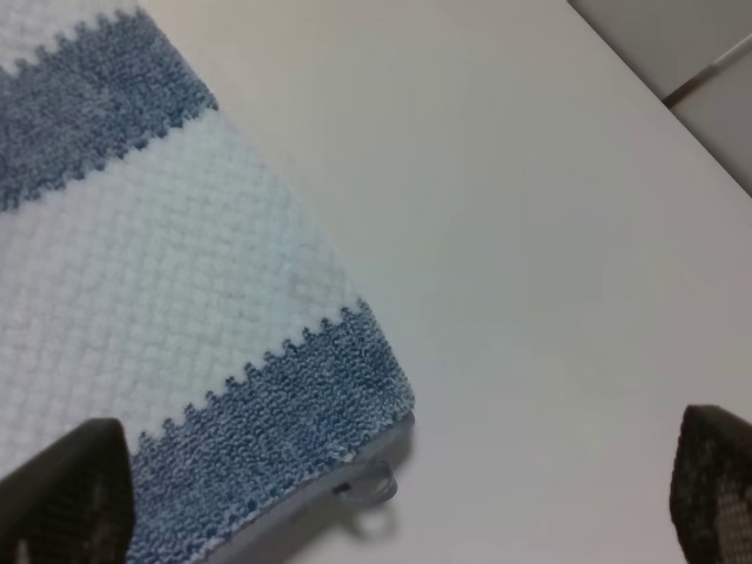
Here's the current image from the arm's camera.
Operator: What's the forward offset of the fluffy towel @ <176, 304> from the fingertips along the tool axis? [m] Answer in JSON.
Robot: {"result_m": 0.137}
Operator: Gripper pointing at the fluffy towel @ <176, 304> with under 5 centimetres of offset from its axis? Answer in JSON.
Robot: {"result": false}
